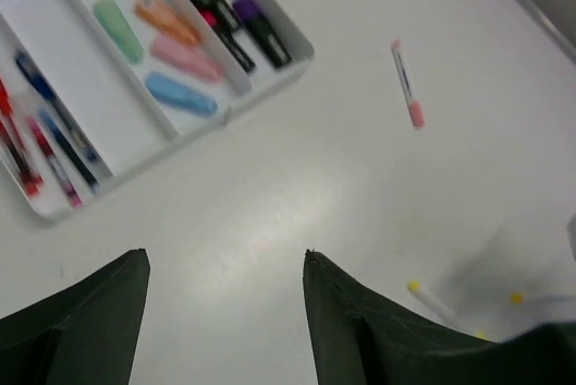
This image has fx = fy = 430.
I need to center on the blue pen at pixel (25, 64). Shift left or right? -> Left
How far does the arm still need to advance before the fingertips are even with the blue pen at pixel (25, 64)? (in mm) -> 335 millimetres
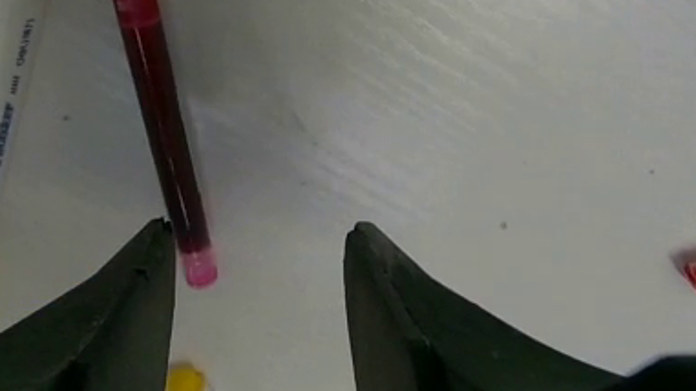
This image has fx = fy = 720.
I need to center on the yellow-capped pen at pixel (6, 37). Shift left or right? -> Left
How far does the arm still need to advance before the fingertips are even with the yellow-capped pen at pixel (6, 37)? (in mm) -> 44 millimetres
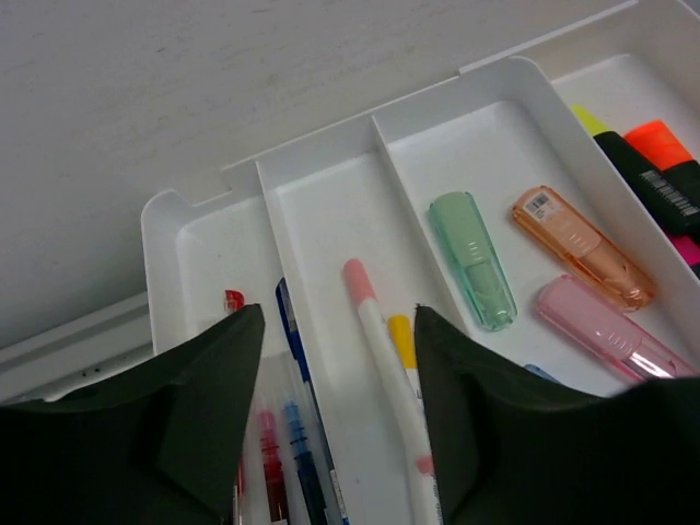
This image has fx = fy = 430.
I need to center on the red cap at pixel (652, 139). Shift left or right? -> Right
How far does the arm still need to advance before the fingertips are even with the red cap at pixel (652, 139)? (in mm) -> 129 millimetres
